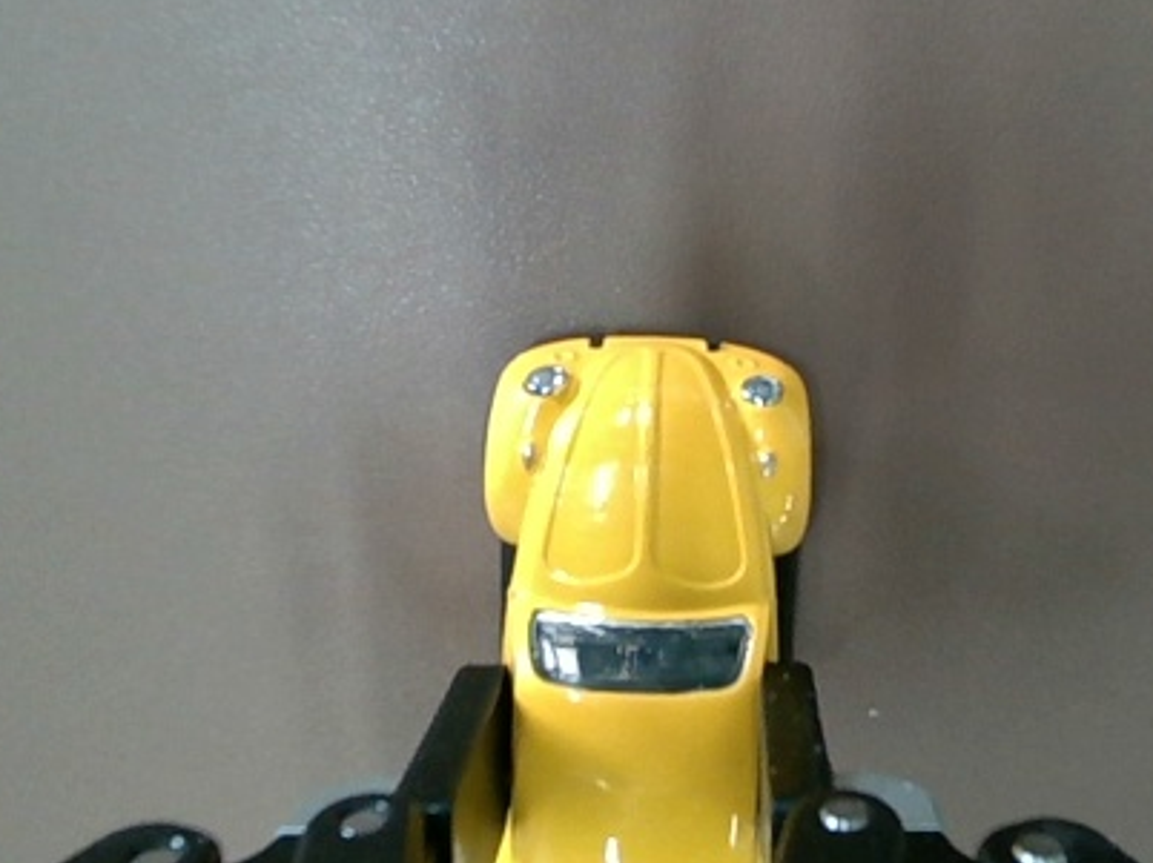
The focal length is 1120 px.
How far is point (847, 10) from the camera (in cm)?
16.5
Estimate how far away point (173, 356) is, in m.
0.172
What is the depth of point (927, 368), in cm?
17.5
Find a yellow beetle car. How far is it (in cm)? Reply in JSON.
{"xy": [649, 457], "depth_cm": 14.6}
